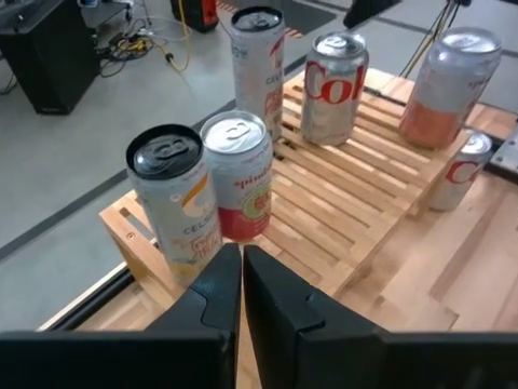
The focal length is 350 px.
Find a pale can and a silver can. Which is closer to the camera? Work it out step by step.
Pale can: at (473, 157), depth ≈ 47.1 cm
Silver can: at (339, 55), depth ≈ 35.6 cm
Comparison: 35.6 < 47.1
Answer: silver can
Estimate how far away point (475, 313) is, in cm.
45.1
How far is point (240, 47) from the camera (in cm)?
35.9
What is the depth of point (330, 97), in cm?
38.3
